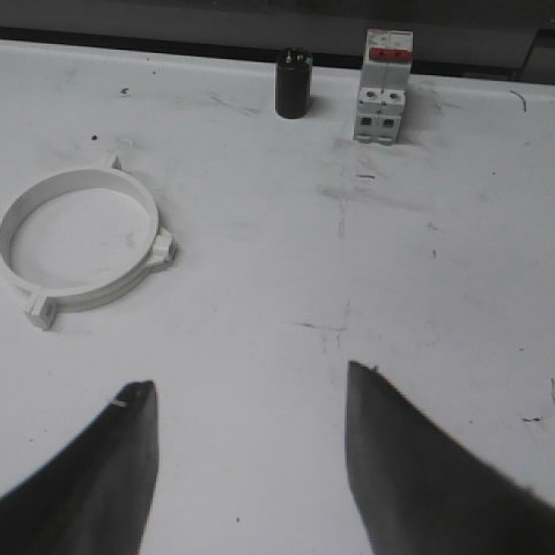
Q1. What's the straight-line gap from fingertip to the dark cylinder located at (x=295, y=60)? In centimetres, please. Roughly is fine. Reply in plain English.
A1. The dark cylinder located at (x=295, y=60) lies roughly 40 cm from the fingertips.

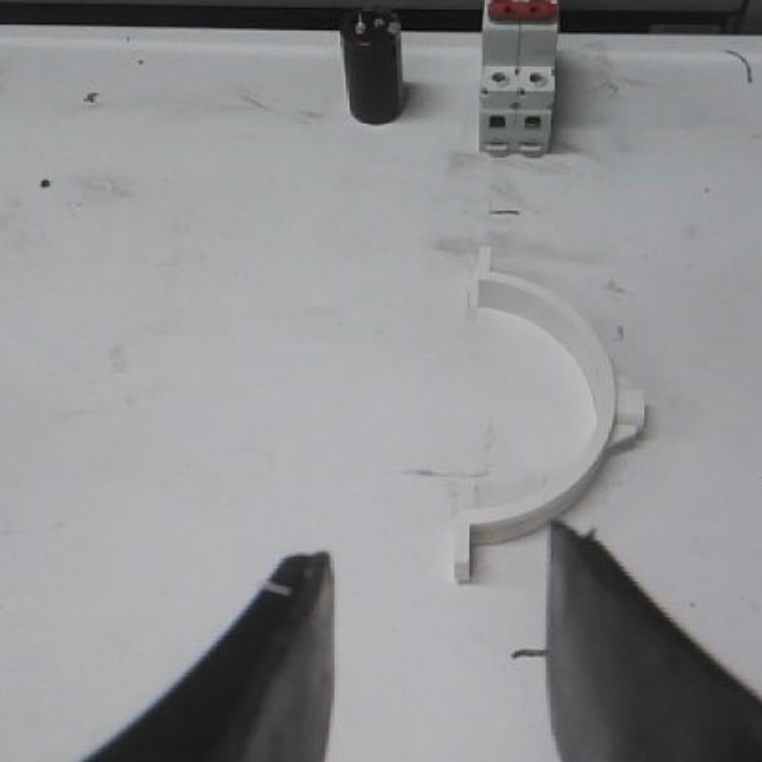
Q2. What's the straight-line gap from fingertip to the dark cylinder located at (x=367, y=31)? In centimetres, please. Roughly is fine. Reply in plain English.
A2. The dark cylinder located at (x=367, y=31) lies roughly 39 cm from the fingertips.

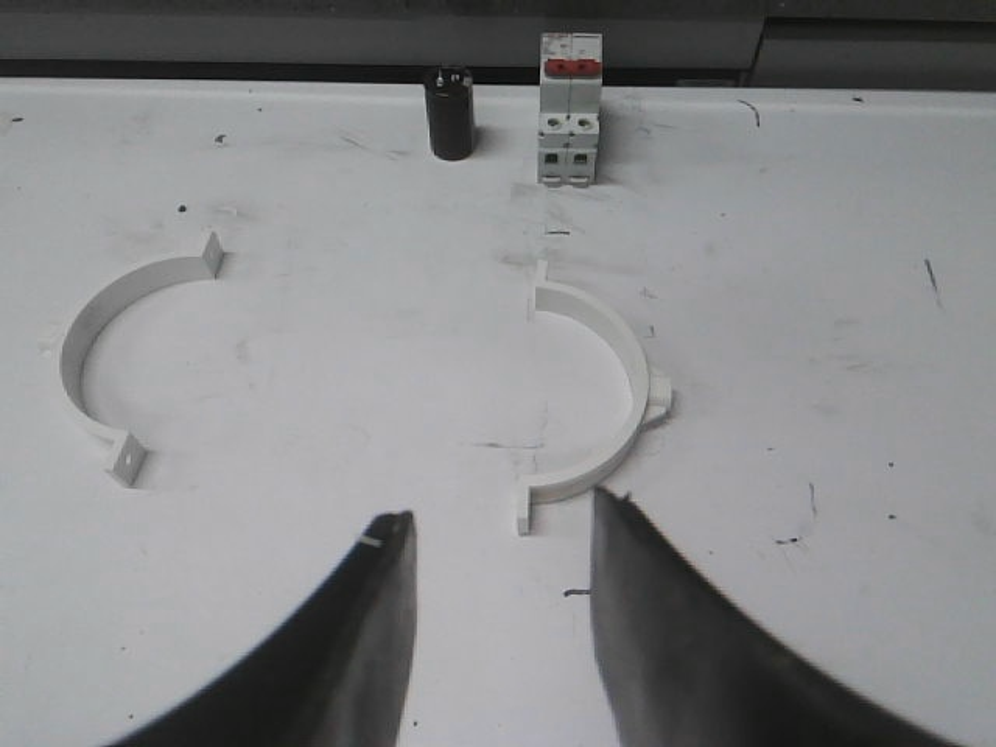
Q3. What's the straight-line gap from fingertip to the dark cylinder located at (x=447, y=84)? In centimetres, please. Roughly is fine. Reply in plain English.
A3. The dark cylinder located at (x=447, y=84) lies roughly 39 cm from the fingertips.

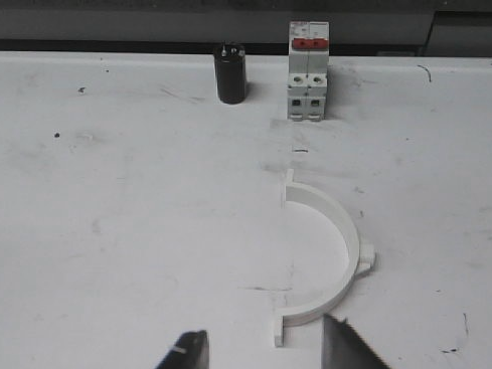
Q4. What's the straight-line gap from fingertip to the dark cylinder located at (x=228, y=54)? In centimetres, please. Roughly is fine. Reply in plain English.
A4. The dark cylinder located at (x=228, y=54) lies roughly 39 cm from the fingertips.

